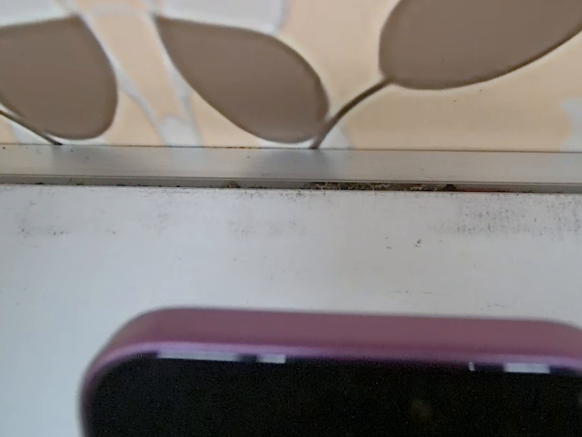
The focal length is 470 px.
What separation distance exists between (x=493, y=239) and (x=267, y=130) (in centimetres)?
14.0

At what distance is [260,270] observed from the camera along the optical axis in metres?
0.248

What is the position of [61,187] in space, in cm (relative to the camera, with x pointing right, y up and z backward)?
(-12.5, 1.8, -28.3)

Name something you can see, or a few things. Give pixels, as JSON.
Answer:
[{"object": "pink-edged phone", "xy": [359, 426]}]

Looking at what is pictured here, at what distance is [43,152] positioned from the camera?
31.2 centimetres

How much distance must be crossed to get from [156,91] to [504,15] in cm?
17.8

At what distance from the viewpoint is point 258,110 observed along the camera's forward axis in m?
0.265

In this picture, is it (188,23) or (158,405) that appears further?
(188,23)

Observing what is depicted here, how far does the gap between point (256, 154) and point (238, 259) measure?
7.0 cm

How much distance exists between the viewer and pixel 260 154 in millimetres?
292

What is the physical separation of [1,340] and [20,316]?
1.2 centimetres

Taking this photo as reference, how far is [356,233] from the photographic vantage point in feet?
0.815

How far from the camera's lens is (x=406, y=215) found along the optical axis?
0.812 feet

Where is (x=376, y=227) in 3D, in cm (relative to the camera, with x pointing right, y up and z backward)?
(4.7, -0.4, -24.8)

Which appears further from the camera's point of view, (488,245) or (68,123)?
(68,123)

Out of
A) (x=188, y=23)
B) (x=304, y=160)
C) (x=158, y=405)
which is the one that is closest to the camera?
(x=158, y=405)

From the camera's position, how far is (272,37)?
21.5 cm

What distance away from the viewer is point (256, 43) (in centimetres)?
22.0
